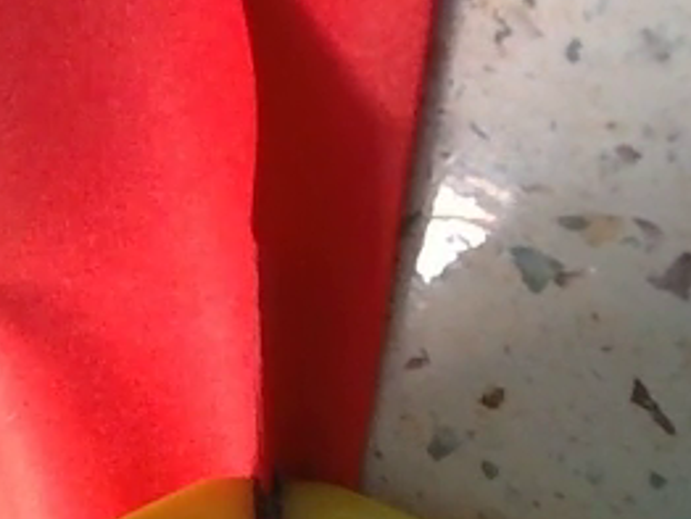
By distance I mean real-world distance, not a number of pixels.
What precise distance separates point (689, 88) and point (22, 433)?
79 mm

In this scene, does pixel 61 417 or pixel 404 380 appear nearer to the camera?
pixel 404 380

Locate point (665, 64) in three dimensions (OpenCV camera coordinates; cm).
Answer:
(2.0, -1.2, 6.6)

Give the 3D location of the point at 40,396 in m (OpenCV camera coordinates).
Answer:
(-0.032, 0.014, 0.108)

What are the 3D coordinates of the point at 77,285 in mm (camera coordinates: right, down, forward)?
(-26, 3, 99)

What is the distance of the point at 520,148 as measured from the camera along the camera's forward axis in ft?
0.24

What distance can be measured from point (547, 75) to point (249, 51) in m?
0.02

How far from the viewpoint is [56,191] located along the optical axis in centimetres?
9.7

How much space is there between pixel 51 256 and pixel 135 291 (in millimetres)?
11

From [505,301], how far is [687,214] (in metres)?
0.01

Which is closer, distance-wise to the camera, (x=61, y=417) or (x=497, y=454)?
(x=497, y=454)

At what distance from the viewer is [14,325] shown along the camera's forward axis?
106mm

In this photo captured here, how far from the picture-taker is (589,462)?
0.08 meters

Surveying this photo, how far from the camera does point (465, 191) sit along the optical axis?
77 mm

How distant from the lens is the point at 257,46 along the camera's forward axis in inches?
3.14

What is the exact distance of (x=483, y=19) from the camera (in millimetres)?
71

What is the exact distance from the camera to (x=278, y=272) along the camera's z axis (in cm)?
8.7

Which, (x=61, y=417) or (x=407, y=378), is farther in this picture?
(x=61, y=417)

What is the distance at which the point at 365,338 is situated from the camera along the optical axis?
3.36 inches

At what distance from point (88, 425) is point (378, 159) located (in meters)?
0.05
